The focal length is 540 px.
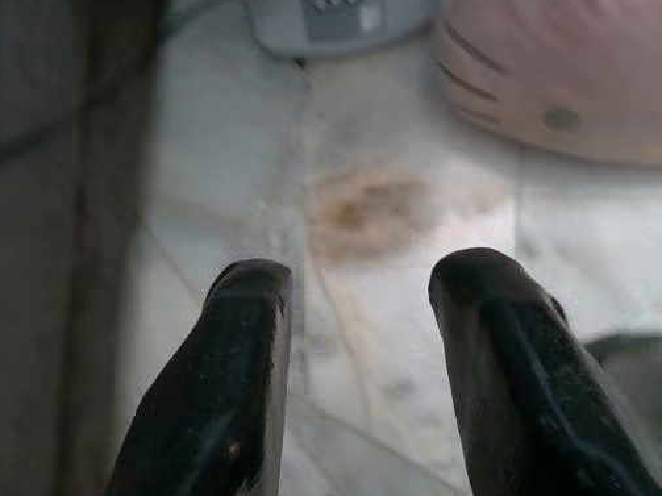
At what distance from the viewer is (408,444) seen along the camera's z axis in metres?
0.61

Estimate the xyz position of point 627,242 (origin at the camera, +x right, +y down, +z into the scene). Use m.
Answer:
(0.336, -0.006, 0.605)

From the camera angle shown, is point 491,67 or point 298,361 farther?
point 298,361

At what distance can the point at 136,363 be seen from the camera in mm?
671

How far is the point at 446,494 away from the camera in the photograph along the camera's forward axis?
60.3 centimetres

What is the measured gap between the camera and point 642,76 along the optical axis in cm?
43.2

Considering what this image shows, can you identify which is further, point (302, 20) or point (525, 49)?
point (302, 20)

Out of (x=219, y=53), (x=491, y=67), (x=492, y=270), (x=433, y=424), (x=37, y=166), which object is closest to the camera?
(x=492, y=270)

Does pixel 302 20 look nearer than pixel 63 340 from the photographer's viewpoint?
No

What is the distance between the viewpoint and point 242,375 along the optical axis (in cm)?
6.0

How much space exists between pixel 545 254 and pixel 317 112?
32.6cm

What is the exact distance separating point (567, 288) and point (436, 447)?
0.24m

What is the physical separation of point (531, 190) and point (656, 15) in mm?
262

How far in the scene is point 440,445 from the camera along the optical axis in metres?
0.61

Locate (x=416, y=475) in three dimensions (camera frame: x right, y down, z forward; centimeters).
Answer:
(9.7, 26.0, 60.9)

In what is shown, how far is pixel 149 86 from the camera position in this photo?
651 mm

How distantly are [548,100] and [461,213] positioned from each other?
175mm

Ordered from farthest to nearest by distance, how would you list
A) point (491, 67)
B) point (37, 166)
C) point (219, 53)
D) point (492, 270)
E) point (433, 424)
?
point (219, 53) > point (433, 424) > point (491, 67) > point (37, 166) > point (492, 270)

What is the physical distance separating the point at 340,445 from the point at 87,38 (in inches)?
19.40

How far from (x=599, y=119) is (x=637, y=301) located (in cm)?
22.4

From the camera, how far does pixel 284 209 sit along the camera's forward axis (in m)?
0.67

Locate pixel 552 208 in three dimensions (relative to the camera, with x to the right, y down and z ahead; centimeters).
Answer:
(25.7, -4.6, 61.9)

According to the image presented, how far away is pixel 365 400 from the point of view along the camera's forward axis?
62.5 centimetres
